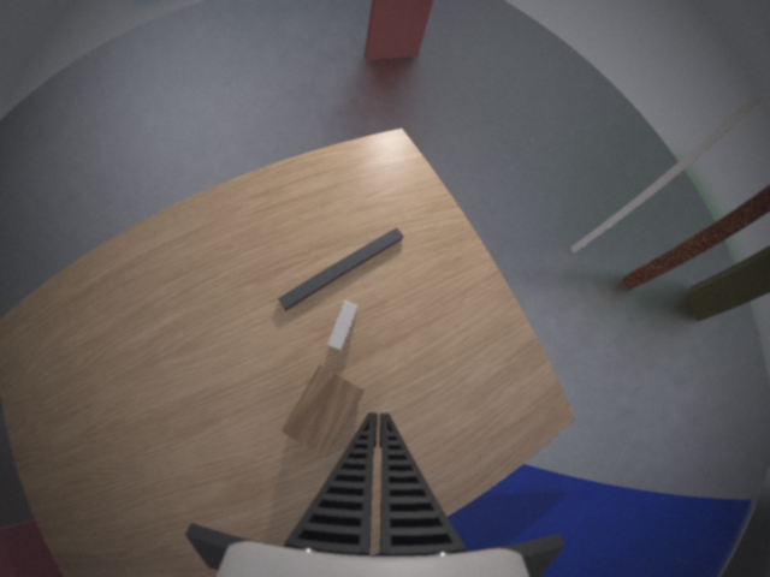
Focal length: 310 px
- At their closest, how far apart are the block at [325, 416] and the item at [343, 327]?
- 1.0 inches
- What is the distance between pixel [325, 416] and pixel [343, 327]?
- 4.2 inches
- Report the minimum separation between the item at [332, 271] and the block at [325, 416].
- 3.4 inches
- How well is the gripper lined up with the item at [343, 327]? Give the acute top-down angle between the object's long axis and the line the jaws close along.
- 73°
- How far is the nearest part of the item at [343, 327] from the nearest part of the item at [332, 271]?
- 1.4 inches
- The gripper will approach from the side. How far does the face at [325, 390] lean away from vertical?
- 90°
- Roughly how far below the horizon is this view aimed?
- 69°
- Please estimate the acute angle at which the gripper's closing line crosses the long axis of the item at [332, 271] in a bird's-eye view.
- 38°
